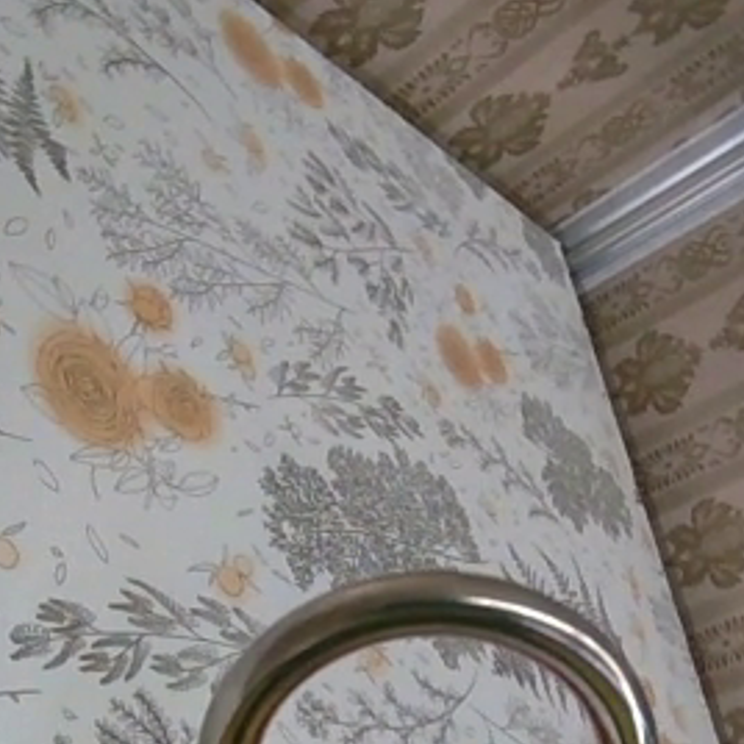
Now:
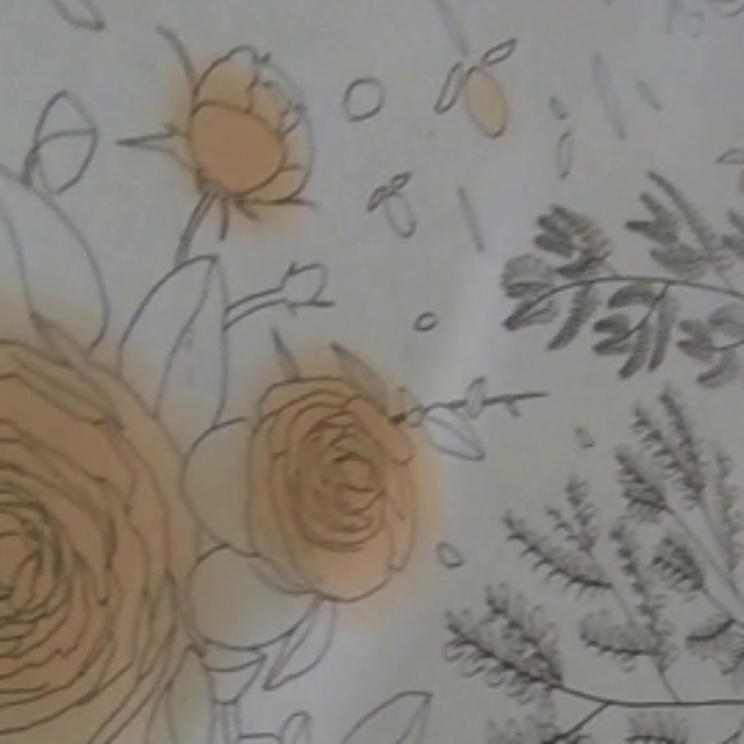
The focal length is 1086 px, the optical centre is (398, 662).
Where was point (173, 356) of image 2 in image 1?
out of view
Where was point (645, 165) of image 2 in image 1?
[124, 575]
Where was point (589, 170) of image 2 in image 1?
[79, 580]
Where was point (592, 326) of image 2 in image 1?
[78, 657]
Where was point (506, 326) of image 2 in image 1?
[12, 657]
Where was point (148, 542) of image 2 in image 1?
out of view
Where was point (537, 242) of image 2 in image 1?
[37, 617]
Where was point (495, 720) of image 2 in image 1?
out of view
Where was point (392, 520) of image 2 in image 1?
out of view
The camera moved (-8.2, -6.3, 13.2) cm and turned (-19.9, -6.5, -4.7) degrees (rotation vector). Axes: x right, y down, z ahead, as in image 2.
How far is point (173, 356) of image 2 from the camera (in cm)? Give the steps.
Match in image 1: out of view, so can't triangulate
Depth by eye ≈ 11.0 cm
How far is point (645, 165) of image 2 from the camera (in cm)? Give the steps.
Match in image 1: (124, 575)
Lens distortion: small
Corrected for the turn = (124, 575) rotated by (19.9, 6.5, 4.7) degrees = (258, 155)
Parallax in x = 258 - 645 = -387 px
Pixels from centre = 258 - 398 = -140 px
Depth = (focal length × move right - pixels from centre × move ahead) / parallax = (1086 × (-8.2) - (-140) × 13.2) / (-387) = (-8905.2 - (-1848)) / (-387) = -7057.2 / (-387) = 18.2 cm
